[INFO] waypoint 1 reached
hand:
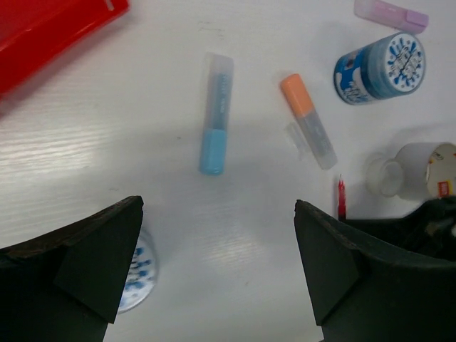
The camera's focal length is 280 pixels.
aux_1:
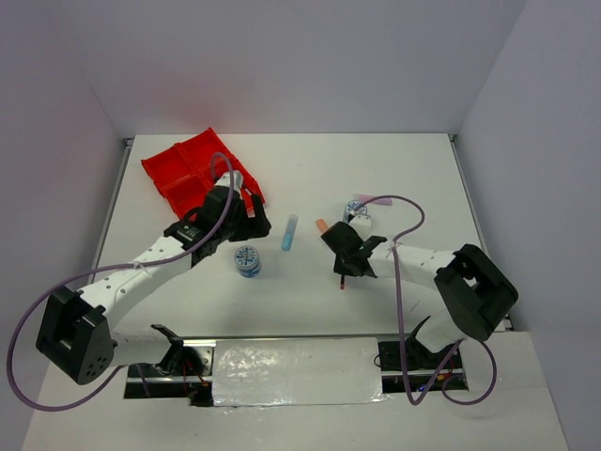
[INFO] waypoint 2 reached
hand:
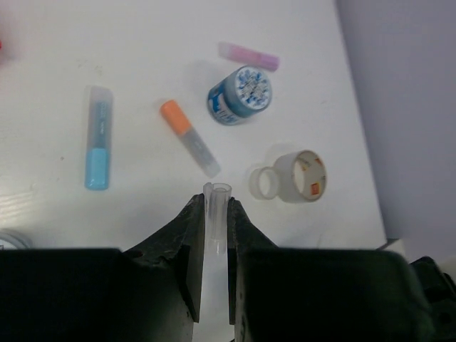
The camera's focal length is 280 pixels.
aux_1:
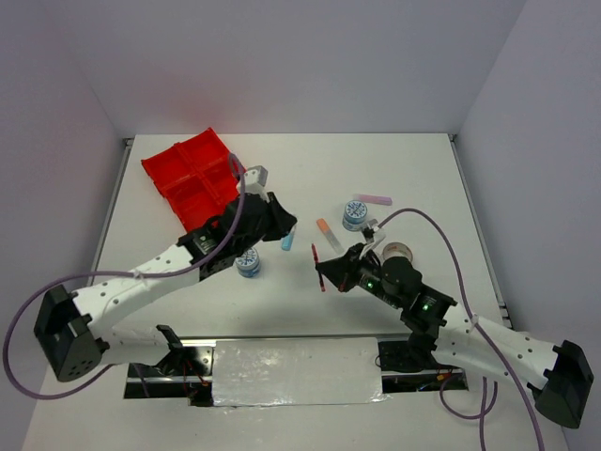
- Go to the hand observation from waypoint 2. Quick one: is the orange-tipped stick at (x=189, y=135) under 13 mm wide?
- No.
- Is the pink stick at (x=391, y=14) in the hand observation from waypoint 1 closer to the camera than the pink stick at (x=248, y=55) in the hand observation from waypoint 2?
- Yes.
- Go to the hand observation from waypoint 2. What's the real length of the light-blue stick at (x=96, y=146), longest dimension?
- Around 119 mm.
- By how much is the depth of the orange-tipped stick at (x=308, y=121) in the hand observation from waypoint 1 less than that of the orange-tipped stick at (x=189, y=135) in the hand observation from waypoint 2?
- 57 mm.
